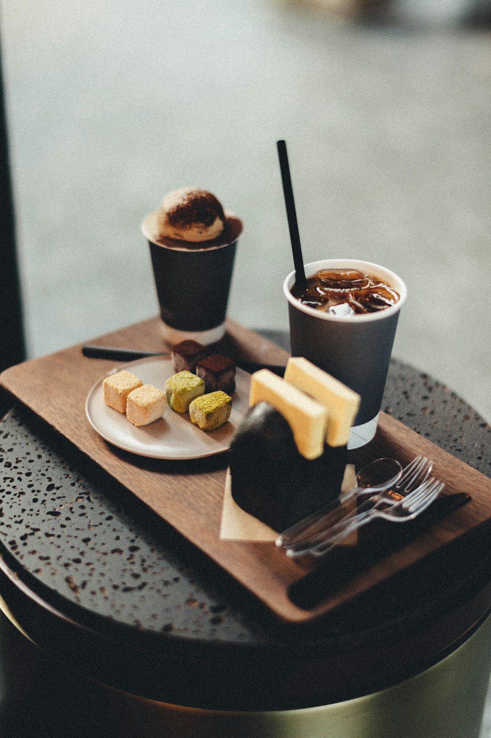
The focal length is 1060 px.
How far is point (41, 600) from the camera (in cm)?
71.8
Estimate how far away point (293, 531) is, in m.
0.718
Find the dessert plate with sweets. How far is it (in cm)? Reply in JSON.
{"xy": [165, 416], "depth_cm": 82.4}
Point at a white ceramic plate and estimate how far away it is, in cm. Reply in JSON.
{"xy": [171, 424], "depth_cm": 81.6}
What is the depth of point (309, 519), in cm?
72.7
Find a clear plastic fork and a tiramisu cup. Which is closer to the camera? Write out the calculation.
Clear plastic fork: pixel (366, 516), depth ≈ 73.0 cm
Tiramisu cup: pixel (192, 263), depth ≈ 89.5 cm
Compare the depths: 73.0 < 89.5
Closer to the camera: clear plastic fork
